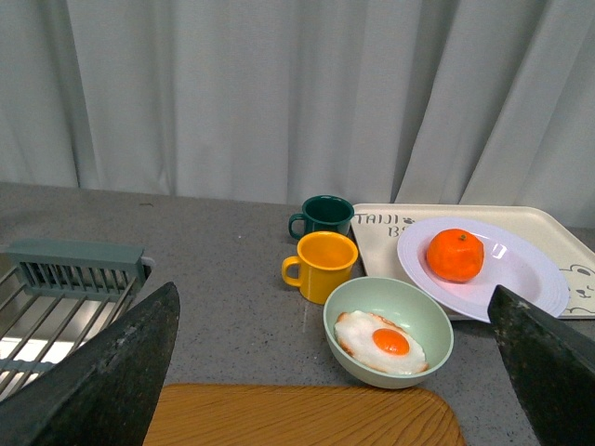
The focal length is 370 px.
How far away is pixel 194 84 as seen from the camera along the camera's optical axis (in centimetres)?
57.1

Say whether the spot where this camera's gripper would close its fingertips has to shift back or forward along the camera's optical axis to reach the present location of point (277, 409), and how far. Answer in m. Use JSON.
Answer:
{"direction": "forward", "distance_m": 0.240}

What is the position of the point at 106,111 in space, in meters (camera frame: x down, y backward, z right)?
(-0.191, -0.597, -0.309)

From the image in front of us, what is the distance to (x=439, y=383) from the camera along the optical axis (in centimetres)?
39.1

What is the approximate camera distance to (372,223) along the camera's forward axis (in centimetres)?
64.1

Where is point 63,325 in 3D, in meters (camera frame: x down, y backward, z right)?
(0.127, -0.481, -0.305)

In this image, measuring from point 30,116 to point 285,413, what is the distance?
24.80 inches

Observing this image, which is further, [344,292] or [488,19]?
[488,19]

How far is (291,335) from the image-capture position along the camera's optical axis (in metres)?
0.432

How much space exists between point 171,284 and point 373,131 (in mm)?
550

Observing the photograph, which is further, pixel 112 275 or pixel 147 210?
pixel 147 210

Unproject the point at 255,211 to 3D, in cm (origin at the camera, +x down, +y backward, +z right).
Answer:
(-3.1, -66.6, -7.5)

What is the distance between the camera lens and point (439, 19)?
0.521m

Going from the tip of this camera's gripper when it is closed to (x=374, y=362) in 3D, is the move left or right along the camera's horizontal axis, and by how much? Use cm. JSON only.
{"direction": "right", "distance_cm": 6.7}

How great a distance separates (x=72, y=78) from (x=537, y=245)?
2.661ft

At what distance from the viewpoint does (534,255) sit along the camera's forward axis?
1.802ft

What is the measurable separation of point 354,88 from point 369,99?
2.8 cm

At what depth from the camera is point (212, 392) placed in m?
0.354

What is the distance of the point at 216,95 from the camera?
1.901 ft

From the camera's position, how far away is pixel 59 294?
0.537 meters

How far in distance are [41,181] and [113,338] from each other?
771 mm

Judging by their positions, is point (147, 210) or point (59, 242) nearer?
point (59, 242)

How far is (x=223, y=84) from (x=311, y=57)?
0.140 metres

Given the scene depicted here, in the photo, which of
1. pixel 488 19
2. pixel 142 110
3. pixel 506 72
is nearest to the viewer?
pixel 488 19

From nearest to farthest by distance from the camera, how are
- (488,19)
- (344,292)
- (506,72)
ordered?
(344,292), (488,19), (506,72)

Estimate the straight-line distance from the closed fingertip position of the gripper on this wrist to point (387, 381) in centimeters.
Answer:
28.5

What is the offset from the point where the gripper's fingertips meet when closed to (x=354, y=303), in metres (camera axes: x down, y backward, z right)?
(0.070, -0.335, 0.057)
